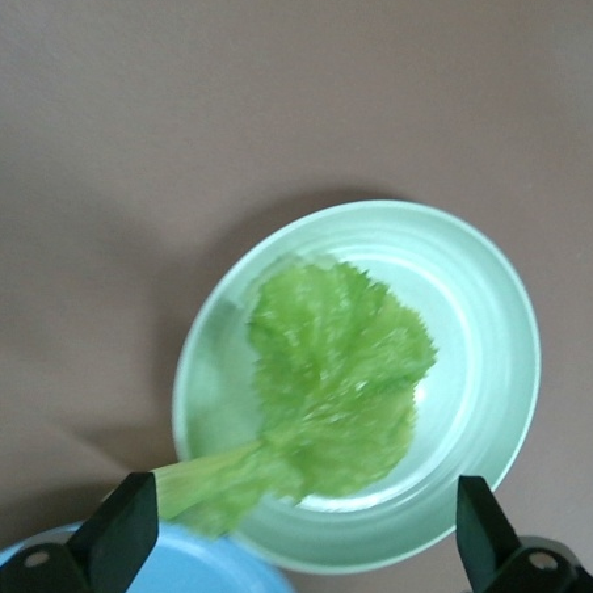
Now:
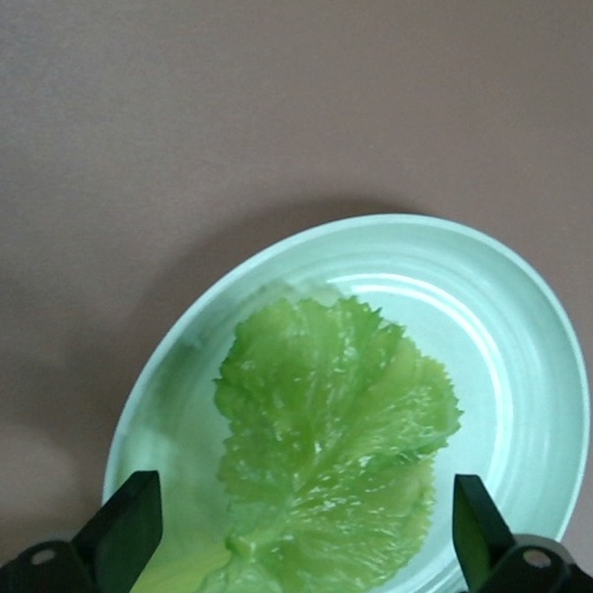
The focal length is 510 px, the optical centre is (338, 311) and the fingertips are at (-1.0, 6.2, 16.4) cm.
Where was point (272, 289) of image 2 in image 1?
[286, 258]
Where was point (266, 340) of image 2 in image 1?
[282, 295]
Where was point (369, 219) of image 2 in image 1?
[358, 204]
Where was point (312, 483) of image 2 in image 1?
[320, 402]
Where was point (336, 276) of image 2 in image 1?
[334, 247]
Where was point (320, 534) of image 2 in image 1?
[328, 440]
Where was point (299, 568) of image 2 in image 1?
[313, 465]
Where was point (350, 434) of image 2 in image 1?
[348, 365]
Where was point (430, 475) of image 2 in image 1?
[412, 400]
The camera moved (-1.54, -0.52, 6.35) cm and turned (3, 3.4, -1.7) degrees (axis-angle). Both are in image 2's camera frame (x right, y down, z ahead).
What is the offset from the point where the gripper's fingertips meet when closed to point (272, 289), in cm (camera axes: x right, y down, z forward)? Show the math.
In image 1: (286, 258)
Lens distortion: small
With the camera's turn undone = (286, 258) rotated by (-3, -3.4, 1.7) degrees = (257, 283)
Parallax in x = 257 − 272 = -15 px
Pixels from centre = 257 − 338 = -81 px
Depth = (focal length × move right − pixels from centre × move ahead) / parallax = (510 × (-1.54) − (-81) × 6.35) / (-15) = (-785.4 − (-514.35)) / (-15) = -271.05 / (-15) = 18.1 cm
Right of the camera = (x − centre x) × depth / focal length = (272 − 338) × 18.1 / 510 = -2.3 cm
Down from the camera = (y − centre y) × depth / focal length = (289 − 311) × 18.1 / 510 = -0.8 cm
From the fingertips = (right, down, depth) − fingertips = (-2.3, -0.8, 18.1) − (-1.0, 6.2, 16.4) = (-1.3, -7.0, 1.7) cm
If I closed now, would that point be between the fingertips? no
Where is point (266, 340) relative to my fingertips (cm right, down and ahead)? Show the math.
In image 1: (282, 295)
Lens distortion: small, but there's too little parallax to triangulate reliably
Estimated depth ≈ 15.9 cm
Right of the camera = (x − centre x) × depth / focal length = (266 − 338) × 15.9 / 510 = -2.2 cm
Down from the camera = (y − centre y) × depth / focal length = (340 − 311) × 15.9 / 510 = 0.9 cm
From the fingertips = (right, down, depth) − fingertips = (-2.2, 0.9, 15.9) − (-1.0, 6.2, 16.4) = (-1.2, -5.3, -0.5) cm
If I closed now, would that point be between the fingertips? no
